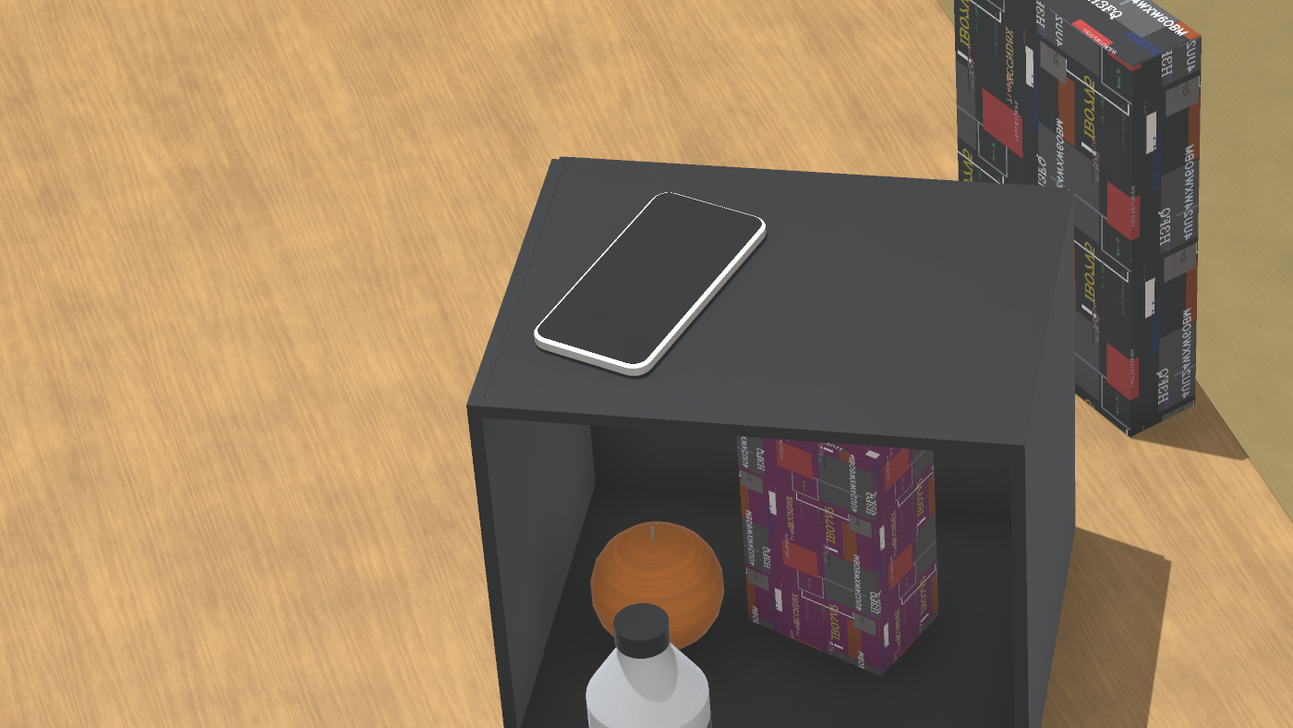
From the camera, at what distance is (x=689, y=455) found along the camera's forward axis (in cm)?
266.9

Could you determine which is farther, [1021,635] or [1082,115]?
[1082,115]

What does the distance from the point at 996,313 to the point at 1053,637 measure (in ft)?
0.792

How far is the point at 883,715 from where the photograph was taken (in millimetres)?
2521

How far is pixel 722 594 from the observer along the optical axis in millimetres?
2560

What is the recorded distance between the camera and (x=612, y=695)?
236.6 cm

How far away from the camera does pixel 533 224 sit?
2.499m

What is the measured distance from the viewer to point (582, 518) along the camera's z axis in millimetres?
2665

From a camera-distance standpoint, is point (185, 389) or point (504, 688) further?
point (185, 389)

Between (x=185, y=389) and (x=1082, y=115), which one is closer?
(x=1082, y=115)

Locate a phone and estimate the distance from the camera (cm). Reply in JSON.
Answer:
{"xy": [650, 284], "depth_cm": 243.5}

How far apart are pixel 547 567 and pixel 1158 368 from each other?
40.7 centimetres

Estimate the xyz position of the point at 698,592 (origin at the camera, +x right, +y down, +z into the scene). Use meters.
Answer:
(0.030, 0.132, 2.535)

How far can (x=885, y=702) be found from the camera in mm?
2529

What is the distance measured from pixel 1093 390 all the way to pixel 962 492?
0.434 feet

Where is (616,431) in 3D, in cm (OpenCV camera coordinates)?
(-1.8, 4.1, 266.8)

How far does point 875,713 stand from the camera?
8.275ft

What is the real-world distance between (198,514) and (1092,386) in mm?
558
